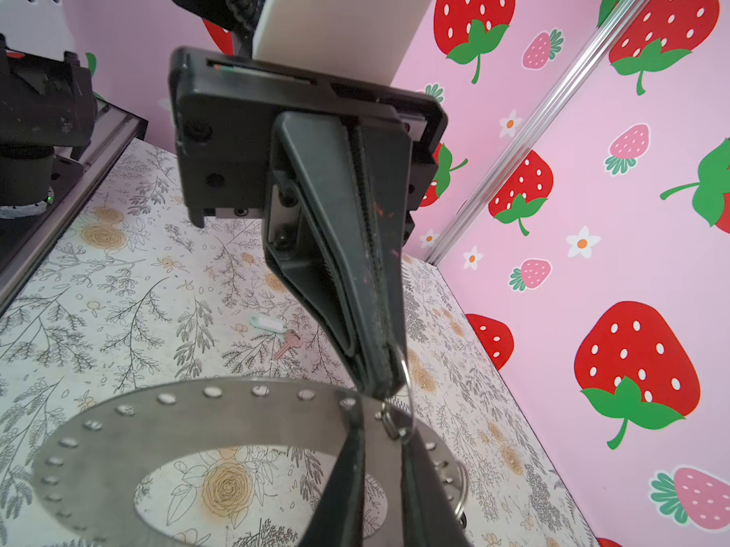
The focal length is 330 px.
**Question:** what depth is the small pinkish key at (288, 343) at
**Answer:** The small pinkish key at (288, 343) is at a depth of 41.6 centimeters.

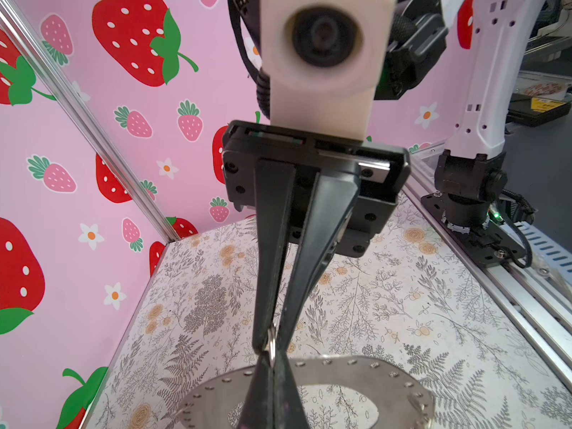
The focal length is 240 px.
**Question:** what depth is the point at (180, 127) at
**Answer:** The point at (180, 127) is at a depth of 64.9 centimeters.

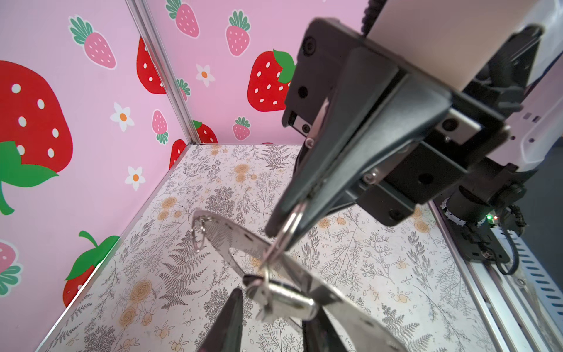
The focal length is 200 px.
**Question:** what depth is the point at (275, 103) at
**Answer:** The point at (275, 103) is at a depth of 64.2 centimeters.

